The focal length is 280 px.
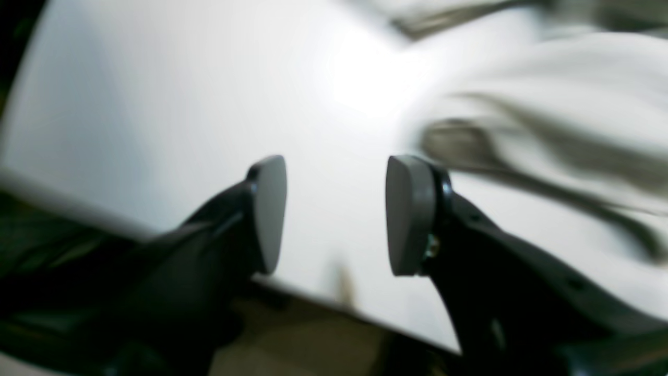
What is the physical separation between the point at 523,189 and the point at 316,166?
138 millimetres

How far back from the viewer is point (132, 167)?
207 mm

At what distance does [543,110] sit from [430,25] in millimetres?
96

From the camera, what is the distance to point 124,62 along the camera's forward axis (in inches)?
8.46

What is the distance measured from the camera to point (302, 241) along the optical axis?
196 millimetres

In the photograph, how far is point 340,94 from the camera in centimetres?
20.1

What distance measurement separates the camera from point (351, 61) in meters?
0.202

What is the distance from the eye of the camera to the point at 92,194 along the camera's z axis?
0.208m

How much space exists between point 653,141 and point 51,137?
0.427 metres

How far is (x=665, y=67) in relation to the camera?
0.184m

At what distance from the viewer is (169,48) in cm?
21.3

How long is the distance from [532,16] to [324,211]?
19.8cm

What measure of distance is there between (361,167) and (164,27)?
0.185 meters

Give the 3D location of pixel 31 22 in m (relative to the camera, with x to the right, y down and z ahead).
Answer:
(-0.253, -0.138, 0.225)

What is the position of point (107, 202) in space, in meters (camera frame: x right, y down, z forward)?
(-0.171, 0.008, 0.207)

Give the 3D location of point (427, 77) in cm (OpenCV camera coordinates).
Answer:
(6.1, -7.9, 19.7)

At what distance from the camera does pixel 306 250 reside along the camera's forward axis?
19.5 centimetres

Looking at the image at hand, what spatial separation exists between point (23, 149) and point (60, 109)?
4.3cm
